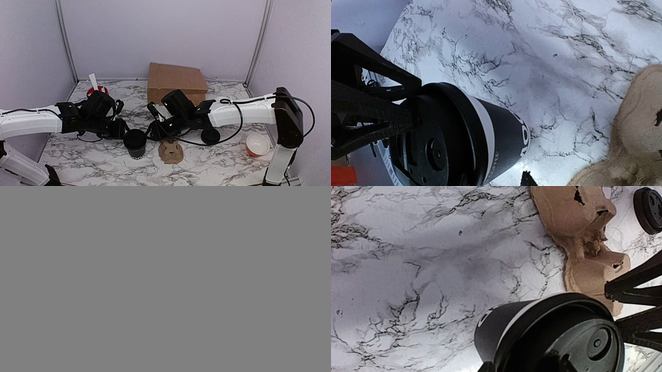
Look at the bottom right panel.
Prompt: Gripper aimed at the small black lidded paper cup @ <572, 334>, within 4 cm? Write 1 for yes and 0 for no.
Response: 1

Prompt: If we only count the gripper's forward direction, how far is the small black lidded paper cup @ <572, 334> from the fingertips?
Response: ~0.8 cm

